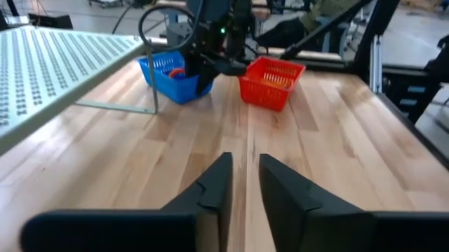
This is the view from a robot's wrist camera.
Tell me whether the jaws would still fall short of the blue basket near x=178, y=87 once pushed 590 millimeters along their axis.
No.
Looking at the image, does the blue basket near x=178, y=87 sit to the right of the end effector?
No.
